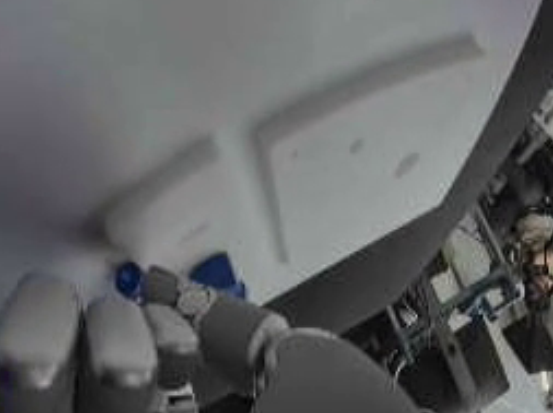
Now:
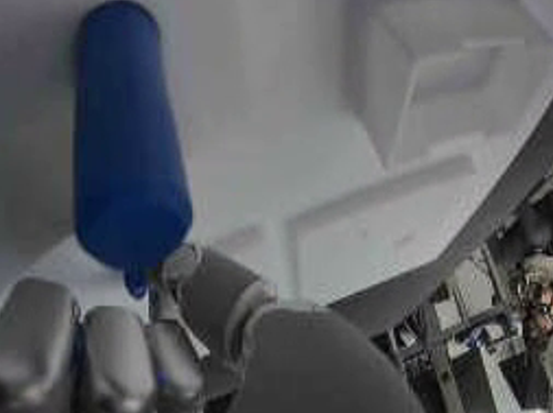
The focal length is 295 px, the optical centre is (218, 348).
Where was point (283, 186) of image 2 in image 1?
[234, 67]
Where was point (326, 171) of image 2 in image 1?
[293, 41]
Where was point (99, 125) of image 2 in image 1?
moved
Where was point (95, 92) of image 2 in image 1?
moved
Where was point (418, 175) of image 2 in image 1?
[415, 59]
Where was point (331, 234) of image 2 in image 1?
[313, 146]
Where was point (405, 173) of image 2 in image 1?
[398, 55]
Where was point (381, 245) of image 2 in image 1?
[379, 172]
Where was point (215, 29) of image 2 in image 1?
out of view
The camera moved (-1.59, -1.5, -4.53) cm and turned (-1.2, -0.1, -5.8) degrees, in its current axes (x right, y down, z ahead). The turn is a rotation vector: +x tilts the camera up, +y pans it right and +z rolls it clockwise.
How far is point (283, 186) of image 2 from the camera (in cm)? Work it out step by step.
Same point in image 1: (234, 67)
Lens distortion: too large to triangulate
Estimated depth ≈ 12.2 cm
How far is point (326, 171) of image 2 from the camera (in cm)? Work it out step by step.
Same point in image 1: (293, 41)
Lens distortion: too large to triangulate
Estimated depth ≈ 11.7 cm
